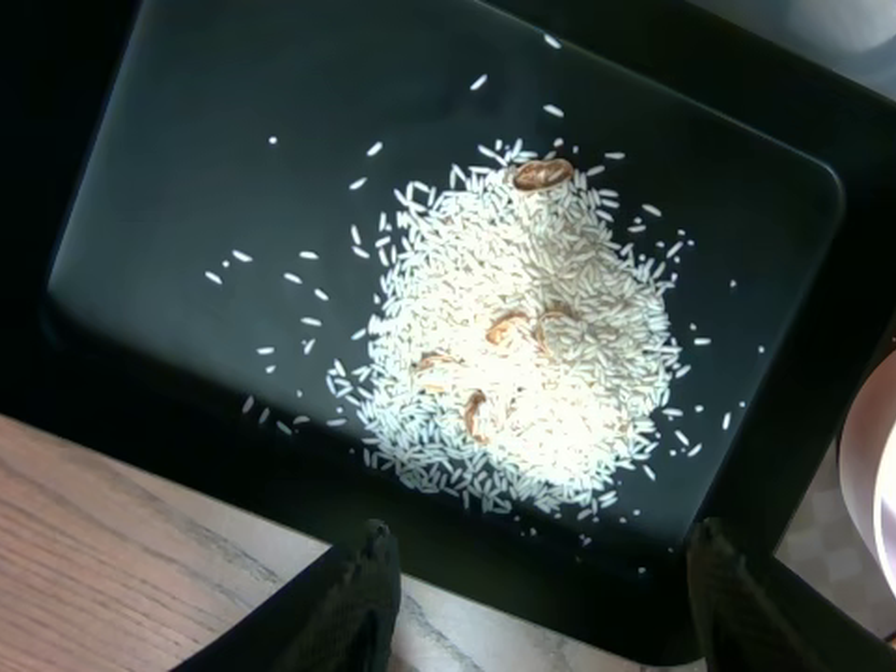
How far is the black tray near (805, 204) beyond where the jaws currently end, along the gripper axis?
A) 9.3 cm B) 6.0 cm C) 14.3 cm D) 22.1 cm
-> C
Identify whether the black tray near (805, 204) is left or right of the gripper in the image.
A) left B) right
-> B
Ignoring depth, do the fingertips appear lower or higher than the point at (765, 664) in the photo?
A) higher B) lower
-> A
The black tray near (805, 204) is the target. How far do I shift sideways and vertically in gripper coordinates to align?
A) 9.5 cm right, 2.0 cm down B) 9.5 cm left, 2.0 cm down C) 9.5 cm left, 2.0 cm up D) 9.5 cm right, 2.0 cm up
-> D
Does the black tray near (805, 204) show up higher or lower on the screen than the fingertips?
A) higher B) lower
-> A
